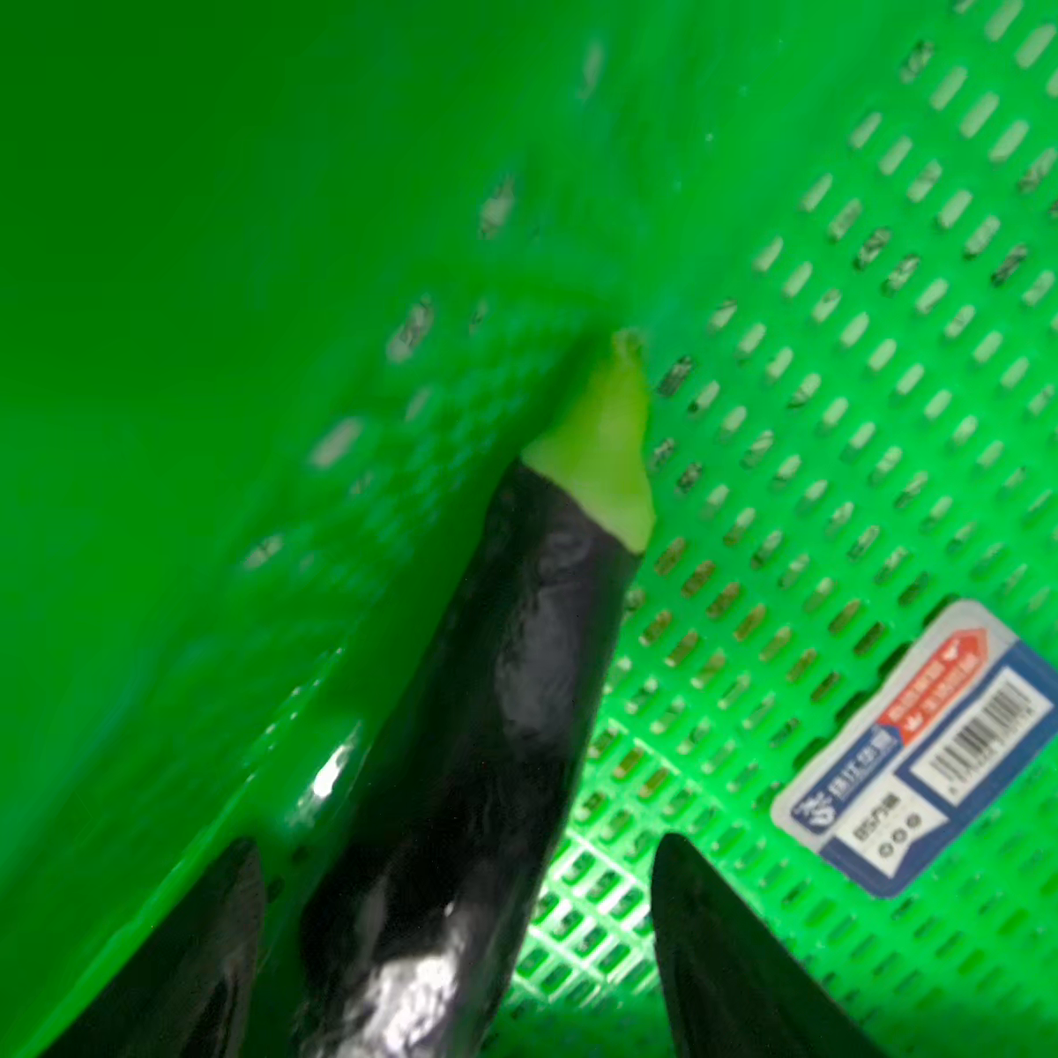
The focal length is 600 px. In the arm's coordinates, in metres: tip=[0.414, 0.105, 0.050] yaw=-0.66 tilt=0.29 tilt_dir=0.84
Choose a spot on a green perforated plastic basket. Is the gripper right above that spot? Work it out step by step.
Green perforated plastic basket: pixel (967, 319)
Going straight down, the gripper lands at: (450, 861)
Error right in the image ≈ 0.091 m
Error up in the image ≈ 0.081 m
Image right, in the arm's axes = (cos(yaw), sin(yaw)) = (cos(-0.66), sin(-0.66)) = (0.790, -0.613)
Image up, in the arm's axes = (-sin(yaw), cos(yaw)) = (0.613, 0.790)
Move = error right * image right + error up * image up = 0.091 * (0.790, -0.613) + 0.081 * (0.613, 0.790) = (0.122, 0.008) m
Goal = tip + move = (0.414, 0.105) + (0.122, 0.008) = (0.536, 0.113) m
Length of the move = sqrt(0.122^2 + 0.008^2) = 0.122 m
Lined up (within 0.02 m)? 0.122 >= 0.02, so no
